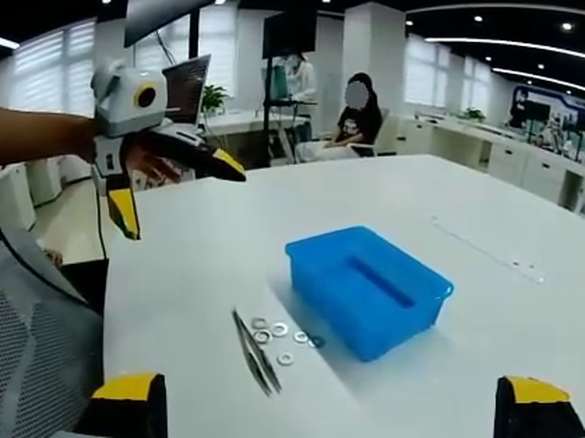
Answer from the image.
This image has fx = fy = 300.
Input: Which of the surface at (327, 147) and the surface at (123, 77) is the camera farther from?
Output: the surface at (327, 147)
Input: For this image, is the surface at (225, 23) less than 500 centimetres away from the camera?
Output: yes
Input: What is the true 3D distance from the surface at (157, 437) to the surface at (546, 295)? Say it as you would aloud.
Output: forty-nine centimetres
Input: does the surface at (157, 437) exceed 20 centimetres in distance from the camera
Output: no
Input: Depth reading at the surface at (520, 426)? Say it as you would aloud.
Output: five centimetres
